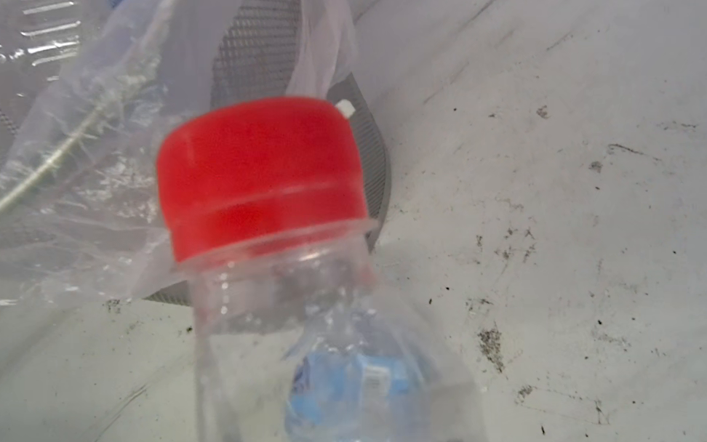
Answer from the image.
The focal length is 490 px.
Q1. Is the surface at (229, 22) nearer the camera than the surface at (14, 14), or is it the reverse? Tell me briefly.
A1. That's the surface at (229, 22).

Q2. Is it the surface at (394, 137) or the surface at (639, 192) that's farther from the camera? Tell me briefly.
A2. The surface at (394, 137) is farther.

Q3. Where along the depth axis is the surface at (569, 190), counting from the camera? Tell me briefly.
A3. Looks like 36.2 centimeters.

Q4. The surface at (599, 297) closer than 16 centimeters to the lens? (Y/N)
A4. N

